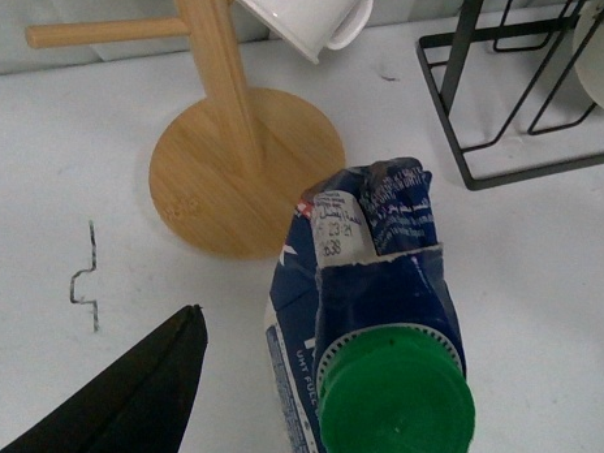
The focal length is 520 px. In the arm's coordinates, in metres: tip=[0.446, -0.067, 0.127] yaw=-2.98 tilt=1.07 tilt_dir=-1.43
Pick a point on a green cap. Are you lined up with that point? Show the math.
Green cap: at (396, 402)
Going straight down, the gripper lands at: (405, 312)
Offset right in the image ≈ -0.002 m
Offset up in the image ≈ -0.016 m
Image right, in the arm's axes = (cos(yaw), sin(yaw)) = (cos(-2.98), sin(-2.98)) = (-0.987, -0.161)
Image up, in the arm's axes = (-sin(yaw), cos(yaw)) = (0.161, -0.987)
Move = offset right × image right + offset up × image up = -0.002 × (-0.987, -0.161) + (-0.016) × (0.161, -0.987) = (-0.001, 0.016) m
Target = tip + move = (0.446, -0.067) + (-0.001, 0.016) = (0.445, -0.051) m
Distance to move = √((-0.001)² + 0.016²) = 0.016 m
Lined up (within 0.02 m)? 0.016 < 0.02, so yes
